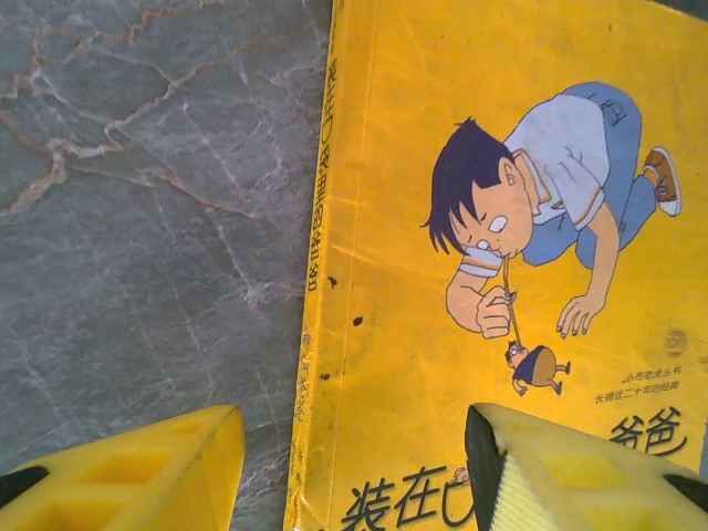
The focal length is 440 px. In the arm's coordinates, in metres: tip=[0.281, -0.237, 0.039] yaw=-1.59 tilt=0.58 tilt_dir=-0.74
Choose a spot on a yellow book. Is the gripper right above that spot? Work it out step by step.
Yellow book: at (420, 333)
Spot straight below the gripper: (331, 406)
Gap right in the image ≈ 0.025 m
Gap up in the image ≈ 0.015 m
Image right, in the arm's axes = (cos(yaw), sin(yaw)) = (cos(-1.59), sin(-1.59)) = (-0.019, -1.000)
Image up, in the arm's axes = (-sin(yaw), cos(yaw)) = (1.000, -0.019)
Move = gap right × image right + gap up × image up = 0.025 × (-0.019, -1.000) + 0.015 × (1.000, -0.019) = (0.015, -0.025) m
Goal = tip + move = (0.281, -0.237) + (0.015, -0.025) = (0.296, -0.262) m
Length of the move = √(0.015² + (-0.025)²) = 0.029 m
Lined up (within 0.02 m)? 0.029 ≥ 0.02, so no
